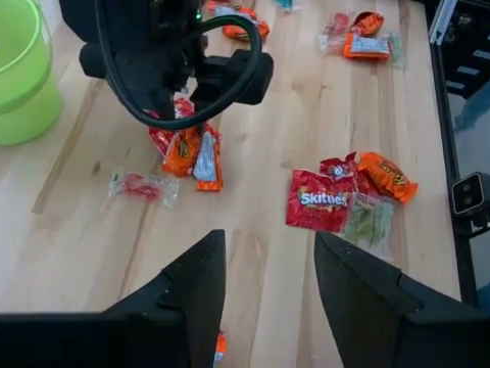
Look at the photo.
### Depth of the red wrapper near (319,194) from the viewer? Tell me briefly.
The depth is 395 mm.

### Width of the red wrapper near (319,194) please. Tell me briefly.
Close to 71 mm.

